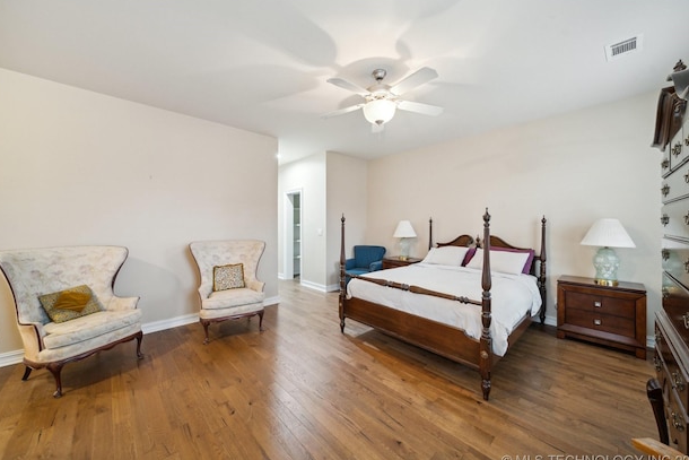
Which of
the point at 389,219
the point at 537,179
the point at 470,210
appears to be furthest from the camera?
the point at 389,219

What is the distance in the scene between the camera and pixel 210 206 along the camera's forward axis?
3.80 m

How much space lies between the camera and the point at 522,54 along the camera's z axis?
2226 mm

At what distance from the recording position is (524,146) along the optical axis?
3.69m

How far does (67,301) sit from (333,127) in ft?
11.5

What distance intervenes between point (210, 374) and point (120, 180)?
2466 millimetres

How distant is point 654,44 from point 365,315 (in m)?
3.42

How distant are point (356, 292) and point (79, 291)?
2.74m

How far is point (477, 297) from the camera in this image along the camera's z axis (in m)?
2.33

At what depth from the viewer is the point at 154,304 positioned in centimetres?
334

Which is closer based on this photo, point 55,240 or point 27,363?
point 27,363

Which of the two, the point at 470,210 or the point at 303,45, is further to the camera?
the point at 470,210

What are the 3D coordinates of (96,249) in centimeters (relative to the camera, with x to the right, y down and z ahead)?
(-262, 21, 284)

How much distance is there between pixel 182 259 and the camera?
357cm

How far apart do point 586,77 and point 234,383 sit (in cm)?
429

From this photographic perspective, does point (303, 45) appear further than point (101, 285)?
No

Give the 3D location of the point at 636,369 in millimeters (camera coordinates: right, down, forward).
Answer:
(2668, 1269, 2386)

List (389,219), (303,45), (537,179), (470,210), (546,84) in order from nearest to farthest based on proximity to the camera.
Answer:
(303,45) → (546,84) → (537,179) → (470,210) → (389,219)

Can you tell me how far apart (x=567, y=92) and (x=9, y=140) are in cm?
561

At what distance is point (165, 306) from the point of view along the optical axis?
3.42m

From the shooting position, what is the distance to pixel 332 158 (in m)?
5.27

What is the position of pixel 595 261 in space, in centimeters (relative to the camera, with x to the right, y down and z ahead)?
(287, 36, 300)

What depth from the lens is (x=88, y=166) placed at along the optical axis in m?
2.95
